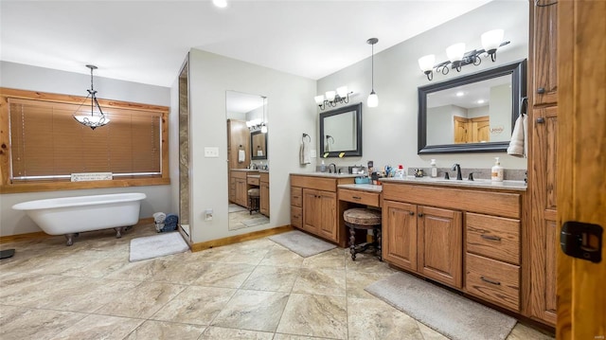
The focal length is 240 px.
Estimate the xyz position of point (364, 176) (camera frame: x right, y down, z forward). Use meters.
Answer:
(0.82, 0.09, 3.22)

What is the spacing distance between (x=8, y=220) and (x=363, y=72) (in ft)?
17.8

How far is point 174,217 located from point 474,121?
4.41m

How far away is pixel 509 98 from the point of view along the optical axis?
2105 mm

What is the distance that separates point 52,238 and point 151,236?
55.2 inches

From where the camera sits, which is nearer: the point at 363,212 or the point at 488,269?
the point at 488,269

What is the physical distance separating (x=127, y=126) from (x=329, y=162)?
11.9 ft

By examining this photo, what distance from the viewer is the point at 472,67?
2.34 meters

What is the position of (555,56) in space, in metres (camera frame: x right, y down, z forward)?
(1.56, -0.70, 1.48)

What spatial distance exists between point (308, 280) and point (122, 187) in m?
3.79

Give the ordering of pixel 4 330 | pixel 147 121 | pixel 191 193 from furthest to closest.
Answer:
pixel 147 121
pixel 191 193
pixel 4 330

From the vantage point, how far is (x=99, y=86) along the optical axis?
3973 millimetres

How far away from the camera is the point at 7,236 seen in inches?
133

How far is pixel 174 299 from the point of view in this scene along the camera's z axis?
2.01m

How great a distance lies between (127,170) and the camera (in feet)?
14.0

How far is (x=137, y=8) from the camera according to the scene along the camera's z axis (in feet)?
7.46

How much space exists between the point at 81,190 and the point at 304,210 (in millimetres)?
3621

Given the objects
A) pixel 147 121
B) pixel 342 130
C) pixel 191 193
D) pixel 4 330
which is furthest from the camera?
pixel 147 121

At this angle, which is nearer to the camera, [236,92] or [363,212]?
[363,212]

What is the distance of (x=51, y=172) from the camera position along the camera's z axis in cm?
370

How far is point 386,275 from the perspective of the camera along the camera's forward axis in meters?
2.37

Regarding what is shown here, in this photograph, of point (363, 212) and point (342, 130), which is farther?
point (342, 130)

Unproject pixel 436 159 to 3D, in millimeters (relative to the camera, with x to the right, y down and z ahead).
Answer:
(1471, -114, 2633)
